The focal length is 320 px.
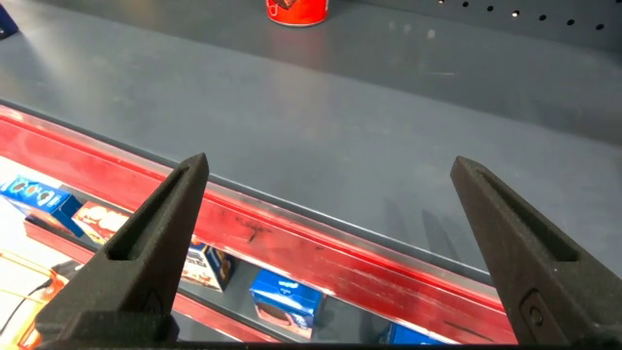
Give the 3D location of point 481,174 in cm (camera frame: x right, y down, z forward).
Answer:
(5.8, 0.0, 10.7)

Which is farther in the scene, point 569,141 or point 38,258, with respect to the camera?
point 38,258

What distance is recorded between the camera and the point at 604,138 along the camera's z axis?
21.0 centimetres

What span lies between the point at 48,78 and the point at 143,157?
122 millimetres

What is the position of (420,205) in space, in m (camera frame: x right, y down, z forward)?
(0.062, 0.018, 0.177)

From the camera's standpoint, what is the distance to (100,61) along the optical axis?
0.257m

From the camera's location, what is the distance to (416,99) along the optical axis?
235 mm

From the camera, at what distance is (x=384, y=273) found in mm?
161

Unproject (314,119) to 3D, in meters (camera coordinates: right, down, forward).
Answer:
(0.005, -0.037, 0.222)

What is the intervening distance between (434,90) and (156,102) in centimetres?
20.3

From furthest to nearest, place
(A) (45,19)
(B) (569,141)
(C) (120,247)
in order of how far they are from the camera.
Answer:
(A) (45,19) > (B) (569,141) > (C) (120,247)

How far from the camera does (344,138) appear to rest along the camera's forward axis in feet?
0.689

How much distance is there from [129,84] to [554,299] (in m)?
0.270

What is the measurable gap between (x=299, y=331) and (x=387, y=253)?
36.2 cm

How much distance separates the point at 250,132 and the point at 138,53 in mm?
135

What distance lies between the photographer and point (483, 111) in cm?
22.7

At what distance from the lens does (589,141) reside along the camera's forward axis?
20.8 cm

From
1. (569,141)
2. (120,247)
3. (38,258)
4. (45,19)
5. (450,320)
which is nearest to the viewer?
(120,247)

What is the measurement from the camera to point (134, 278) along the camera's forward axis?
7.1cm

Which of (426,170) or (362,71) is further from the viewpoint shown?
(362,71)

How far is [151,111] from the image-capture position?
223 mm

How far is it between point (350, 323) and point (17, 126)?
1.508ft

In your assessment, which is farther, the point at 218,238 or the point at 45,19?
the point at 45,19
